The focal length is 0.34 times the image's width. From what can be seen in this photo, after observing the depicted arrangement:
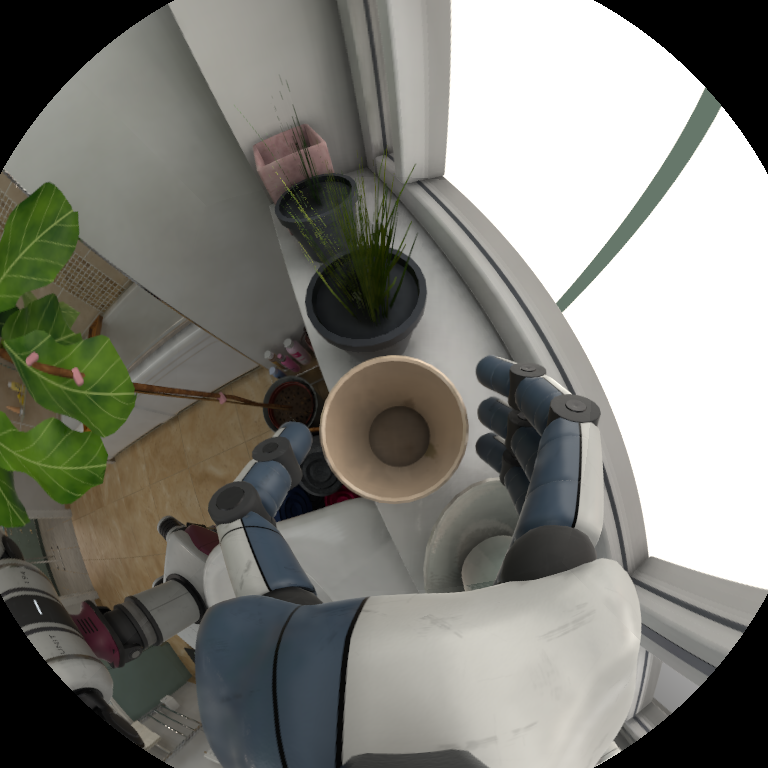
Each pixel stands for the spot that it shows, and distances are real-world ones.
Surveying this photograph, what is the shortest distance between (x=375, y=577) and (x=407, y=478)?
0.204 m

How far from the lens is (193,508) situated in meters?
1.095

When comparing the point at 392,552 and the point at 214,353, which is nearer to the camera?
the point at 392,552

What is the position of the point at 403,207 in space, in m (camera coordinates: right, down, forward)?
(0.026, -0.236, 0.298)

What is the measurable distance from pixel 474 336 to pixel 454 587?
0.228 metres

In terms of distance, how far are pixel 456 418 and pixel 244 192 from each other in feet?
1.784

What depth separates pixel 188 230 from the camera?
366 millimetres

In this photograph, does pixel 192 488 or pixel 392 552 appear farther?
pixel 192 488

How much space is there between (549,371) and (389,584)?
0.305m

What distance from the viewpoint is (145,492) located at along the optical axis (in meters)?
1.137

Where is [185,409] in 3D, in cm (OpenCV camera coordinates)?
(-115.6, 14.9, 123.0)

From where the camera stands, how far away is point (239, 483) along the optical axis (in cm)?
8.7

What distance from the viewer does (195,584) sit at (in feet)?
1.620

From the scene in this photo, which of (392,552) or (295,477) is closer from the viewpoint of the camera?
(295,477)

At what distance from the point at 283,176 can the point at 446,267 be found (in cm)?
21.3

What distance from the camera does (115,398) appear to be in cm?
21.5

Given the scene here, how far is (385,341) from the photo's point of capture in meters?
0.166

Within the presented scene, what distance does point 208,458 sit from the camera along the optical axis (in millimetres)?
1158

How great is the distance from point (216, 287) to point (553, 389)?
0.718m

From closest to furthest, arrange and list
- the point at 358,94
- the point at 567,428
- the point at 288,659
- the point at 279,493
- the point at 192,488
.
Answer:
the point at 288,659 < the point at 567,428 < the point at 279,493 < the point at 358,94 < the point at 192,488

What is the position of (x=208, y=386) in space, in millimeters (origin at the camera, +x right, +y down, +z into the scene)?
(-881, 13, 1123)

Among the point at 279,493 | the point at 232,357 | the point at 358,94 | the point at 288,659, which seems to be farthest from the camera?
the point at 232,357

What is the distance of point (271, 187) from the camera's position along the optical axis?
0.720 feet
